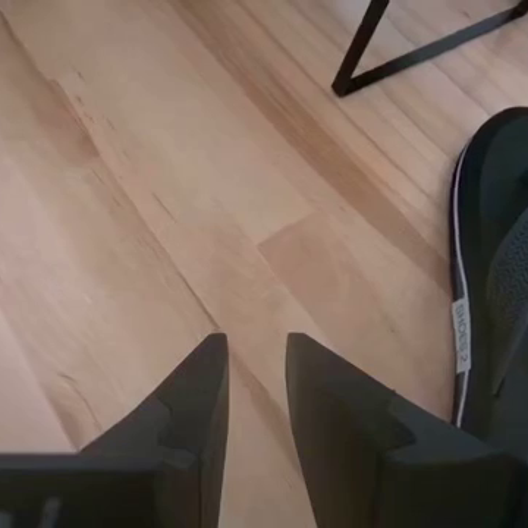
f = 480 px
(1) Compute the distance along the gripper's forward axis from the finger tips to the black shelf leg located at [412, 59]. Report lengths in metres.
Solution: 0.295
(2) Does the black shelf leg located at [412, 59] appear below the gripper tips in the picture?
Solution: no
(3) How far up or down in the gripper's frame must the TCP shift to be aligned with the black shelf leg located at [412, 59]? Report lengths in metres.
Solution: 0.076 up
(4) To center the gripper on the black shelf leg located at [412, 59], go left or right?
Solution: right
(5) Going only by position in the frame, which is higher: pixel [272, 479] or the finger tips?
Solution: the finger tips
